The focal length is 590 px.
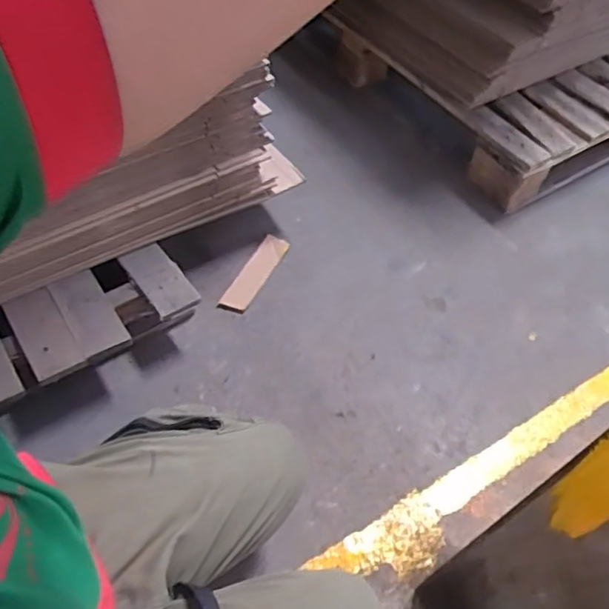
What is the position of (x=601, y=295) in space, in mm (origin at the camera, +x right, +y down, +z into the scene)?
(648, -19, 1292)

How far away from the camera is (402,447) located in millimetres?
1003

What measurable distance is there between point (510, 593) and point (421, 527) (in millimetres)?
227

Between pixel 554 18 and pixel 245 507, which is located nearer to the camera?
pixel 245 507

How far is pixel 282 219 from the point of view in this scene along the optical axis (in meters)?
1.27

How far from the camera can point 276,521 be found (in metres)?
0.73

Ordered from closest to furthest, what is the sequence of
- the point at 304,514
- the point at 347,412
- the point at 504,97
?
the point at 304,514
the point at 347,412
the point at 504,97

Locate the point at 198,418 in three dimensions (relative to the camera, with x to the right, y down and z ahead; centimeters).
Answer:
(-13.0, 14.1, 73.2)

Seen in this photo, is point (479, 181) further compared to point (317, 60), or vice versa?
point (317, 60)

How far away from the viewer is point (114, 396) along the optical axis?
3.346 ft

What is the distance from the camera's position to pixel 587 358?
1.16m

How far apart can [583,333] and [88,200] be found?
96.7 centimetres

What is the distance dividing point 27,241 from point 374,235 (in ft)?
2.26

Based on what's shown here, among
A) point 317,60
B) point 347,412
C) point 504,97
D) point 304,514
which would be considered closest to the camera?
point 304,514

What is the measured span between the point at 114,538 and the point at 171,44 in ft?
1.84

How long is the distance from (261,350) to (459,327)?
0.39 metres

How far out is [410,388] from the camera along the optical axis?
3.532ft

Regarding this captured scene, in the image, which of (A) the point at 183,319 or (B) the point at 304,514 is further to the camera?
(A) the point at 183,319

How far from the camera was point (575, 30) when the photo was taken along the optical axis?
134.5 cm

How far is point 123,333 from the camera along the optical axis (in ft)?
3.09

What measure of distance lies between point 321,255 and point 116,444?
0.67 metres

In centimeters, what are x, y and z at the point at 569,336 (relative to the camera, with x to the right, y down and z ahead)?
(52.7, 6.4, 118.0)

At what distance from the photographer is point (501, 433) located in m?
1.04
